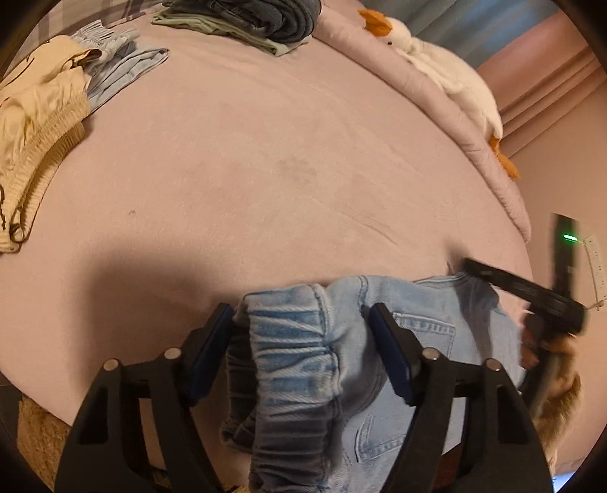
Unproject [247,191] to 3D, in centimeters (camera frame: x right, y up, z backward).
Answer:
(-3.6, 3.7, -14.4)

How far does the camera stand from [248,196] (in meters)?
0.143

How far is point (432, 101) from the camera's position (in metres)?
0.427

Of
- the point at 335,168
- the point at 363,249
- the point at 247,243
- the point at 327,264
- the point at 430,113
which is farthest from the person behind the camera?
the point at 430,113

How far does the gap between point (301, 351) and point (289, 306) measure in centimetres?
2.0

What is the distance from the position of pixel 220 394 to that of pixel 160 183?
0.122 meters

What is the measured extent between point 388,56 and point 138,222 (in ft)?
1.880

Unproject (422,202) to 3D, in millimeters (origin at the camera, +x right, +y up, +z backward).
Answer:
(145, 57, -256)

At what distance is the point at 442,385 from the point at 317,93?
0.989 ft

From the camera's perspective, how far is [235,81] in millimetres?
182

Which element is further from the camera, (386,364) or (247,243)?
(247,243)

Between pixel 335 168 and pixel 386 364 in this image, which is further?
pixel 335 168

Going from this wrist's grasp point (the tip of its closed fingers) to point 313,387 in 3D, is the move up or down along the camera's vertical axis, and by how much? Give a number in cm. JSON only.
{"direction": "down", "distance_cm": 2.0}

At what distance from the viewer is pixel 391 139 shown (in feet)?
0.934

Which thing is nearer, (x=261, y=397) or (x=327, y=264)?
(x=261, y=397)

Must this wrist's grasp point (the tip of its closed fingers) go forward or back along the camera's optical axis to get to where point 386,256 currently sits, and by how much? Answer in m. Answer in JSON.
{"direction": "forward", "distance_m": 0.054}

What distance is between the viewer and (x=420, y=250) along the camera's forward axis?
0.707ft

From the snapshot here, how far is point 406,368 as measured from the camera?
68 millimetres

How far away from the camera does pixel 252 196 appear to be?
0.474 ft

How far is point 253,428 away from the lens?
79 mm

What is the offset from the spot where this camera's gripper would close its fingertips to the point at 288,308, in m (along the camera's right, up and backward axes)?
(-0.006, 0.010, 0.036)

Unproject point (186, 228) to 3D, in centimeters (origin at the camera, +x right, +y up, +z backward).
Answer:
(-6.4, 1.1, -11.7)

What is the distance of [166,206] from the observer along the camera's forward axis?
0.375 feet

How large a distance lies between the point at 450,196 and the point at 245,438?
403 mm

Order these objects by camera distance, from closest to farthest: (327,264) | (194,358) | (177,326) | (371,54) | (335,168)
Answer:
(194,358), (177,326), (327,264), (335,168), (371,54)

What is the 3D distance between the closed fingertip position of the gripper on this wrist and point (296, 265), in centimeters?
2.7
